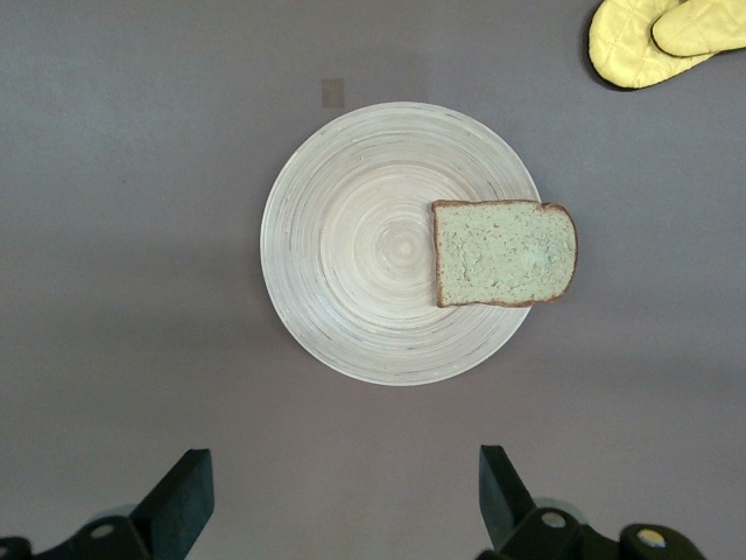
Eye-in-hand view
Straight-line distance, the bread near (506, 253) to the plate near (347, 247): 17 centimeters.
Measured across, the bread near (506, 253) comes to 14 centimeters.
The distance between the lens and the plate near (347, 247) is 51 centimeters.
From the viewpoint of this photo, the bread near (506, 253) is 46 centimeters away.
